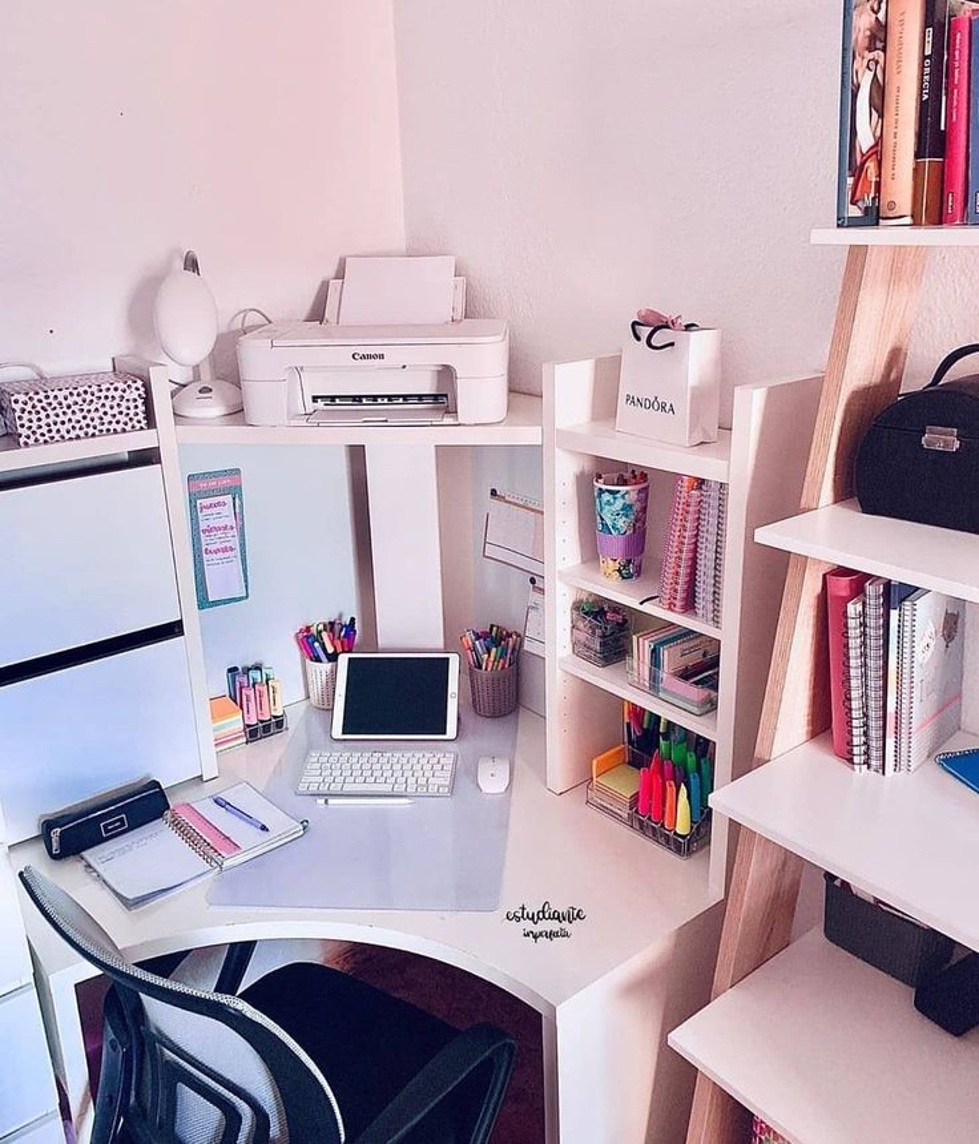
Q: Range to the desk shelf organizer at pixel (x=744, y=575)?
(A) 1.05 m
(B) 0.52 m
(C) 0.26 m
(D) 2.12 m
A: D
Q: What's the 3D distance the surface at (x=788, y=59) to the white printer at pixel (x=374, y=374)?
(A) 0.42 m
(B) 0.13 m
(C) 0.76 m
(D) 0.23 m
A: C
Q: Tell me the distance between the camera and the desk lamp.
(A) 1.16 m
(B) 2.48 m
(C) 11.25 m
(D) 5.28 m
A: B
